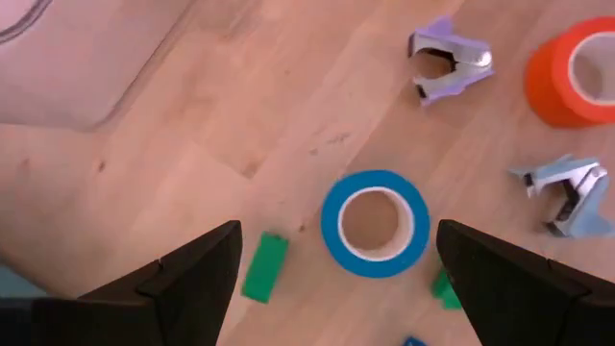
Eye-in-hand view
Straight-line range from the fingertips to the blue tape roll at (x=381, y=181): 3 inches.
